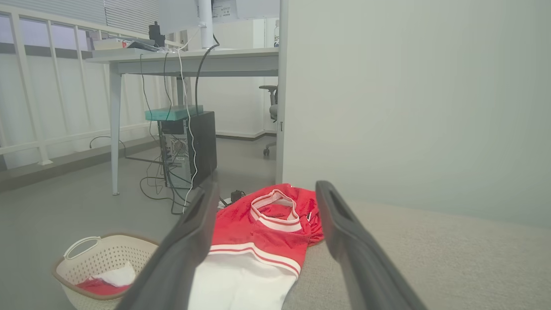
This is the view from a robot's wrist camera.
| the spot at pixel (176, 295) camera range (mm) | 61 |
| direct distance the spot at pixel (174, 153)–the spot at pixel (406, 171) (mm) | 1140 |
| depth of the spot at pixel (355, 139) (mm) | 823 |
